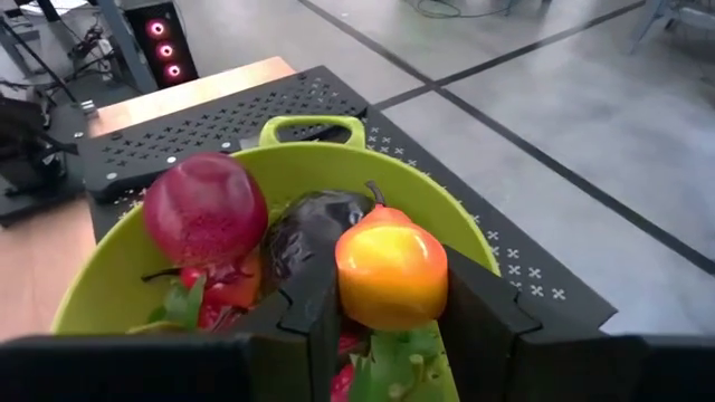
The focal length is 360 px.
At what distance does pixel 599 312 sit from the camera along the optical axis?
19.1 cm

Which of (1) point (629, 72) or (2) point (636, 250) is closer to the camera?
(2) point (636, 250)

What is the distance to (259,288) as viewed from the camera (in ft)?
0.503

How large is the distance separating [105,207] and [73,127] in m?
0.377

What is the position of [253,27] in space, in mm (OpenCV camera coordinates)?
(-794, -1331, 2790)

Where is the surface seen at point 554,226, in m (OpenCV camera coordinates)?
(0.799, 0.106, 1.451)

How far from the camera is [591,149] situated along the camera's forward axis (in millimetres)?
1770

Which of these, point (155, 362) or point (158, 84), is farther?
point (158, 84)

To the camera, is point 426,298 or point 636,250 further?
point 636,250

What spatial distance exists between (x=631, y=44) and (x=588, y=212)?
1.672 m

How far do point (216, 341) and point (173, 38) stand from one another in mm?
2316

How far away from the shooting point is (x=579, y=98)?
2066 millimetres

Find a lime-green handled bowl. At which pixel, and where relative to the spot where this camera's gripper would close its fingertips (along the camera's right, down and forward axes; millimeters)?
(447, 218), offset (29, -11, 46)

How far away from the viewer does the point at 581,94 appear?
2.101 m

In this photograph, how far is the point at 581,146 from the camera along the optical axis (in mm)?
1785

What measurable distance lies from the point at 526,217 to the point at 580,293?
1411mm

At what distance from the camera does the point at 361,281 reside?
0.287 feet

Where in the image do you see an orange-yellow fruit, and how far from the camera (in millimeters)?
(391, 268), 87 millimeters

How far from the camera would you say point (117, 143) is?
287 mm
